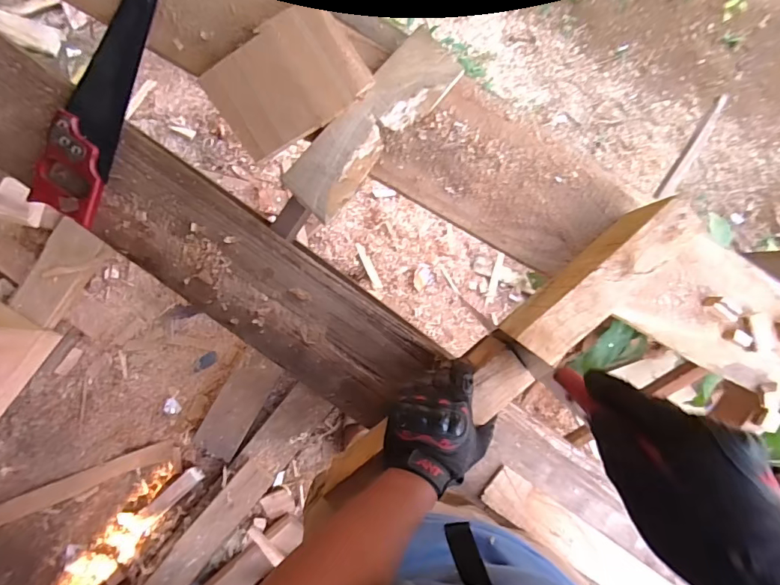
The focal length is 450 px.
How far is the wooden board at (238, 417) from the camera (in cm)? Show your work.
Opposite edges: (265, 359), (208, 454)
True size ≈ 31.4 cm
Size in the image = √((265 − 208)² + (454 − 359)²) = 111 px
Depth = focal length × true size ÷ size in the image = 450 × 31.4 ÷ 111 = 127.3 cm
